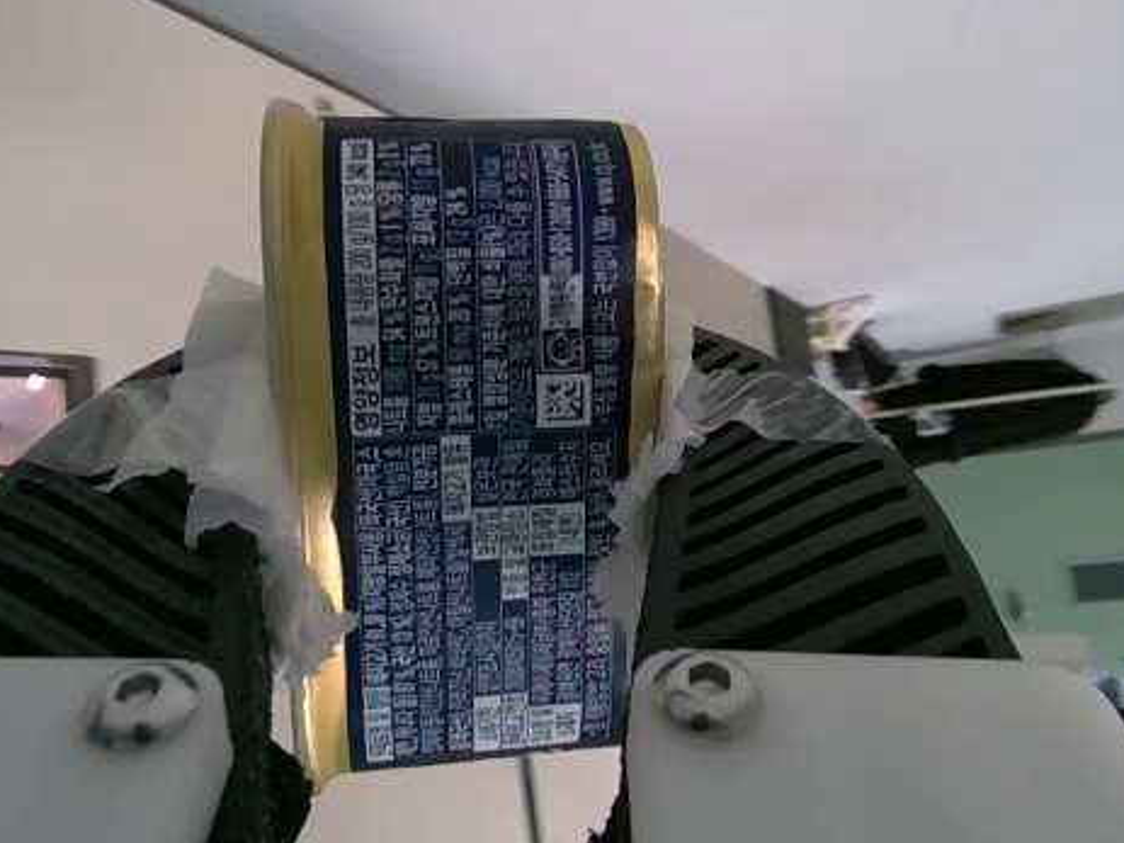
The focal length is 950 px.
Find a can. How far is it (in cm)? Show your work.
Position in the image: (467, 280)
Edges: (454, 121), (491, 754)
Size in pixels = √((491 − 454)² + (754 − 121)²) = 634 px
Physical size ≈ 7.9 cm
Distance from the camera = focal length × physical size / size in pixels = 950 × 7.9 / 634 = 11.8 cm
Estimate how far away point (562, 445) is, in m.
0.112
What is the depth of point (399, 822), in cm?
59.2
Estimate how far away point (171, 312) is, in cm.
48.0
